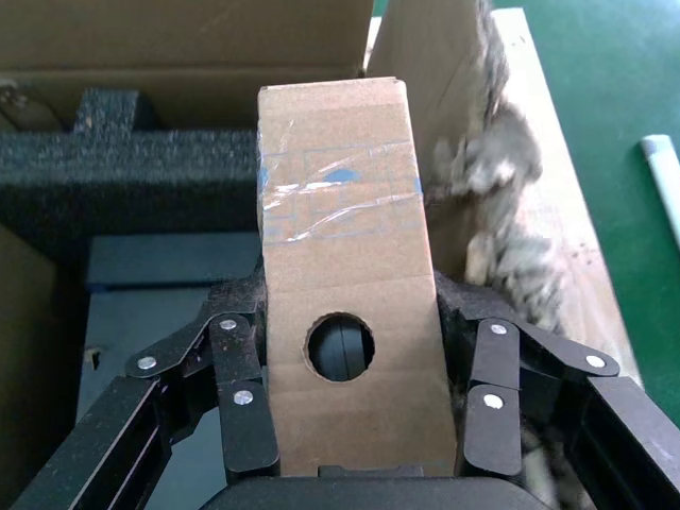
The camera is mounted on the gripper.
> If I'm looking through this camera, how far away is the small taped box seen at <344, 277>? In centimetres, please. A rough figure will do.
14 centimetres
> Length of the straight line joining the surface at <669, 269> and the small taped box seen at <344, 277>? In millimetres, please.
1176 millimetres
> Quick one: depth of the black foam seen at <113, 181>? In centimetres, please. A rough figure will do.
29 centimetres
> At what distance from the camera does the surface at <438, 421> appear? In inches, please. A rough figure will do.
5 inches
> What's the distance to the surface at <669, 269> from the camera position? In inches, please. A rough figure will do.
42 inches
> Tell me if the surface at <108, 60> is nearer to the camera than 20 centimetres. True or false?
False
